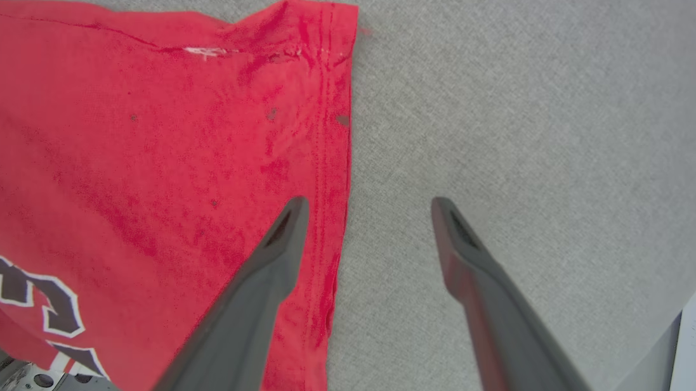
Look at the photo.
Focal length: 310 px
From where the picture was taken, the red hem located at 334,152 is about 7 in away.
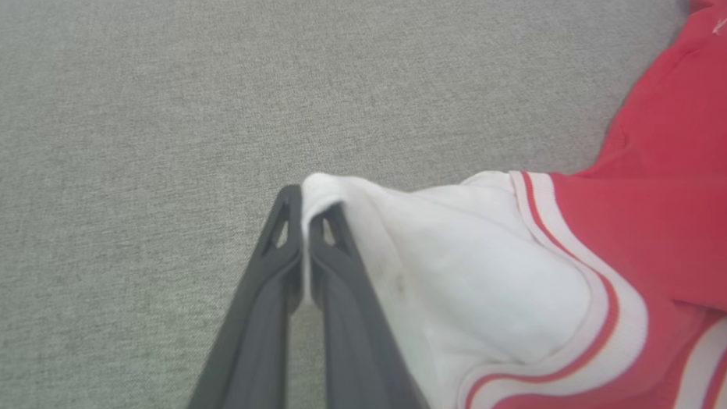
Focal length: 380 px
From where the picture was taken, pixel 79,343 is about 6 in away.
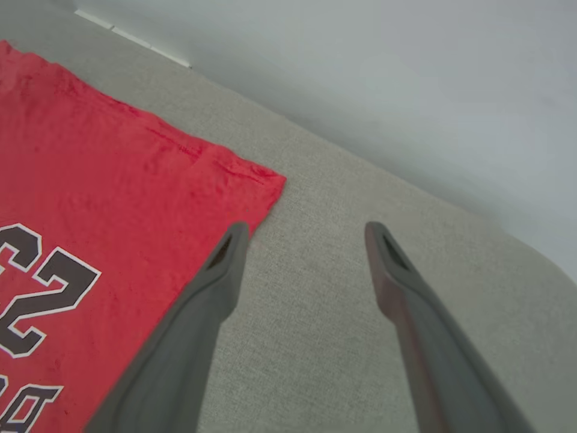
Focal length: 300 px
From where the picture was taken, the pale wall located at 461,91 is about 13 in away.
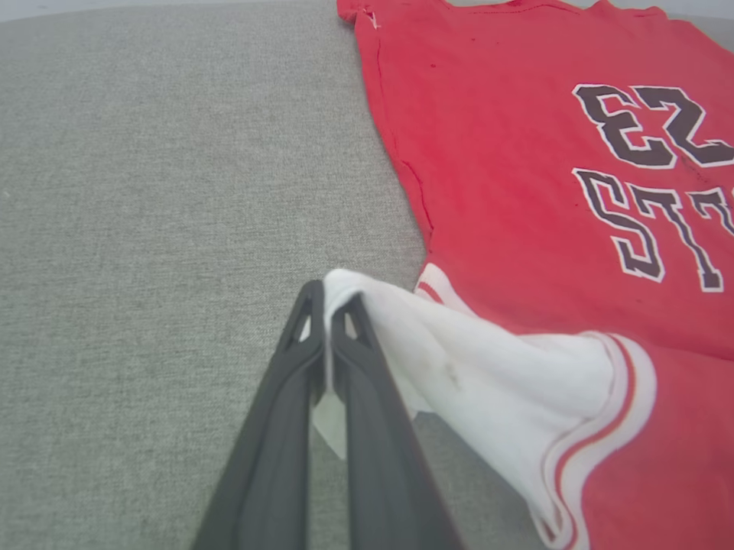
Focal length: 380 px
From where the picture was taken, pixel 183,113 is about 9 in away.
